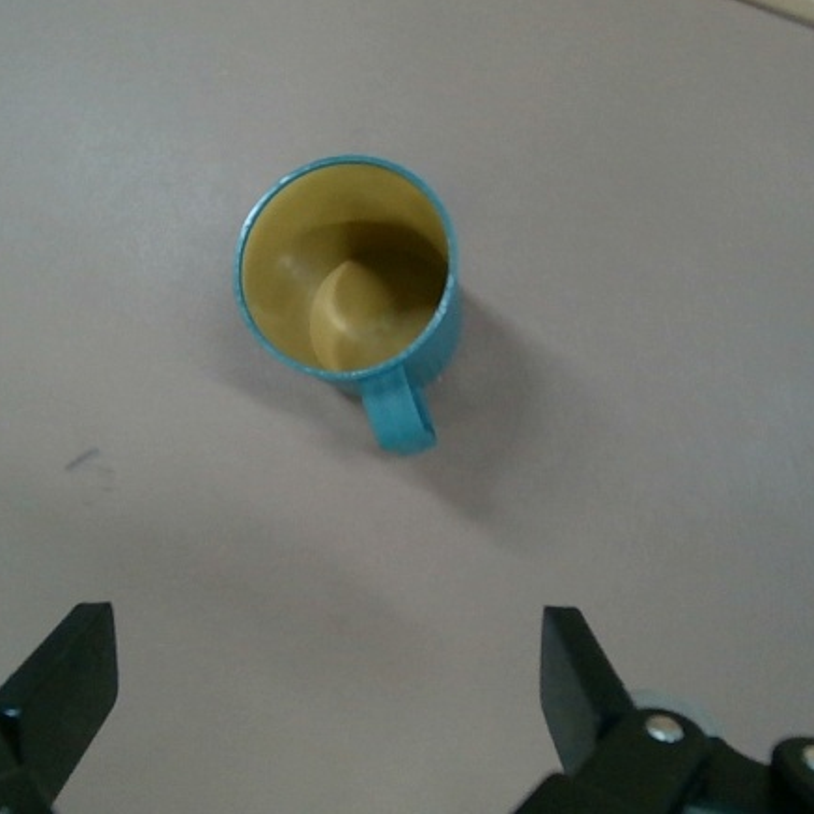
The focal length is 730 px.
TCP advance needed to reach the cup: 20 cm
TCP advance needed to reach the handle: 10 cm
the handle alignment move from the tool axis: 2 cm right; 4 cm up
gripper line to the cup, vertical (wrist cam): 10 cm up
